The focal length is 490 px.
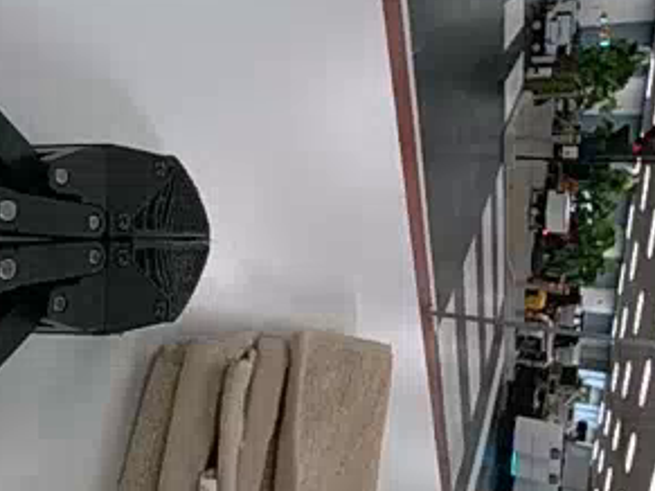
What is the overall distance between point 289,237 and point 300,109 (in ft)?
0.263

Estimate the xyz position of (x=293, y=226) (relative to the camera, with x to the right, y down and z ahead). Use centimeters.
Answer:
(-2.1, -1.2, 31.3)

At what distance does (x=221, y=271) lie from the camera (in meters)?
0.263

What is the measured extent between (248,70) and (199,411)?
0.171 meters

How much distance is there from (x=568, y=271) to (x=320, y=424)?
8.271m

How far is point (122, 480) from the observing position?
8.92 inches

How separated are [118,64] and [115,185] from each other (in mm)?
63

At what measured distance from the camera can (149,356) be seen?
0.788 feet

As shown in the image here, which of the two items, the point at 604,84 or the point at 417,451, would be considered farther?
the point at 604,84

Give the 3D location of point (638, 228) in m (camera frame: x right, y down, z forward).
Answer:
(5.097, -0.277, 7.532)

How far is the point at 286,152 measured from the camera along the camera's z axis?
0.974 ft

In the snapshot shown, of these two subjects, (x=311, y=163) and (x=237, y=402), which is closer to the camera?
(x=237, y=402)

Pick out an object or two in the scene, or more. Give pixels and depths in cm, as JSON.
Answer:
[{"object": "towel", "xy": [334, 420], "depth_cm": 30.6}]

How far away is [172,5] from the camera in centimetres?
21.3

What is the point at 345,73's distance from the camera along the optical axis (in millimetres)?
346

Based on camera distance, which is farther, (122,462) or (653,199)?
(653,199)

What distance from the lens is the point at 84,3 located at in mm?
183

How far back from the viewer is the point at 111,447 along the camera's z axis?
0.224 metres
